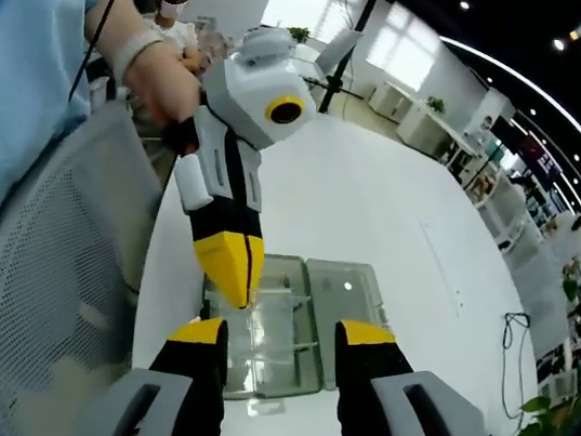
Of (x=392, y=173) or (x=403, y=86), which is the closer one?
(x=392, y=173)

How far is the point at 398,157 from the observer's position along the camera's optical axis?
771 mm

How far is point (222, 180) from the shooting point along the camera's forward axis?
0.137 meters

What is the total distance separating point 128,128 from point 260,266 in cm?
25.1

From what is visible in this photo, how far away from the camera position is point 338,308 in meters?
0.267

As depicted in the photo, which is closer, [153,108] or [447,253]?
[153,108]

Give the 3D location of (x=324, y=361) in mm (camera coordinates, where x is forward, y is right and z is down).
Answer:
(212, 38, 156)

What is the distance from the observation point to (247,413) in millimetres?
172

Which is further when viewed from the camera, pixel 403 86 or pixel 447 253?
pixel 403 86

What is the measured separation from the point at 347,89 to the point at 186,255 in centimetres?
495.9

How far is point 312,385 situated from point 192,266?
0.198 metres

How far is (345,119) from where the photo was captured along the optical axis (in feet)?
9.996

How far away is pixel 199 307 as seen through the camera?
0.235 meters

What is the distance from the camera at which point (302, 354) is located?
223mm

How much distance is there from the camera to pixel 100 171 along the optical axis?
0.199 meters

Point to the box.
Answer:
(281,373)

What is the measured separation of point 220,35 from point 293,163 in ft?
4.306

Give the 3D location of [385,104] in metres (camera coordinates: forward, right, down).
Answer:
(3.934, 1.937, -2.288)
